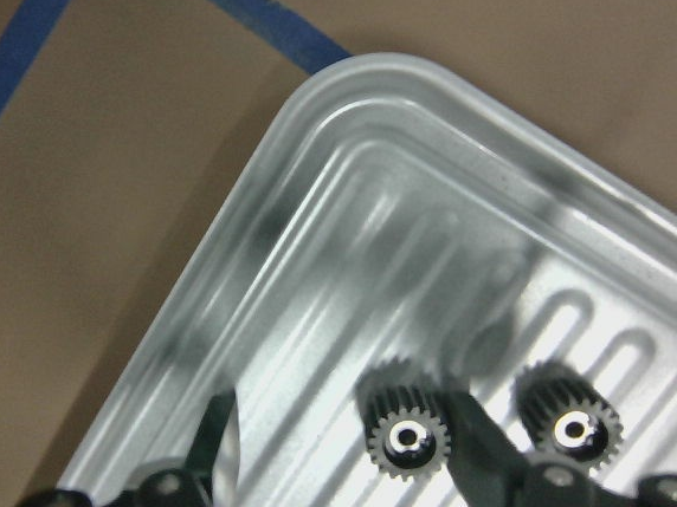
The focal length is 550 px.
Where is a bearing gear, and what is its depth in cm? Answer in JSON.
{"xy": [407, 433], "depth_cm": 14.1}
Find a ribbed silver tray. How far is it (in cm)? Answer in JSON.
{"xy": [401, 220], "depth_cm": 14.0}
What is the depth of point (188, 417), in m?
0.149
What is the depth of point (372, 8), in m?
0.134
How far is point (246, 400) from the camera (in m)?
0.148
